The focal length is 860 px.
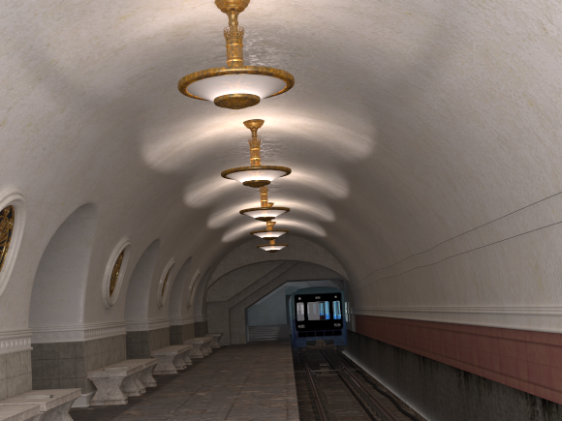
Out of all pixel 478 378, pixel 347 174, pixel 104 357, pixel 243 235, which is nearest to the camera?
pixel 478 378

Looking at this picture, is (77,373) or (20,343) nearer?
(20,343)

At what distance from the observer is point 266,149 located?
47.8 feet

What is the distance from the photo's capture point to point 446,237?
12.4 metres

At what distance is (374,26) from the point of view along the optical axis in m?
7.68

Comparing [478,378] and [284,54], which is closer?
[284,54]

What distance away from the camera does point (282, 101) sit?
11.2 meters

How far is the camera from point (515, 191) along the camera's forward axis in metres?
8.45

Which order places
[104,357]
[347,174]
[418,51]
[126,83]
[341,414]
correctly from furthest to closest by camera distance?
[341,414]
[347,174]
[104,357]
[126,83]
[418,51]

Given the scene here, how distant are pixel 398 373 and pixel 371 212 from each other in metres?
5.53

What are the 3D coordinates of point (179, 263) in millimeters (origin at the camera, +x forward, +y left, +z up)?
(21992, 2606, -1373)

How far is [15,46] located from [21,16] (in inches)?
15.0

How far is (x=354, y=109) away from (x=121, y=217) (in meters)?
4.52

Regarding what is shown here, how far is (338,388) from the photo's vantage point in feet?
83.4

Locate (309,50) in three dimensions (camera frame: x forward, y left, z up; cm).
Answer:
(890, -29, 163)

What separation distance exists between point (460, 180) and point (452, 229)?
1801 mm

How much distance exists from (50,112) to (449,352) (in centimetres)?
801

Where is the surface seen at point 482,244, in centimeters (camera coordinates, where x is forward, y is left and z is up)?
(1054, -244, -42)

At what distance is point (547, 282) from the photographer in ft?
27.2

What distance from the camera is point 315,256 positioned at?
31.4 meters

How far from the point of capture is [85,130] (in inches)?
365

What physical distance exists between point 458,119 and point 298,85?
7.79 ft

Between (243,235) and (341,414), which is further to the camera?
(243,235)
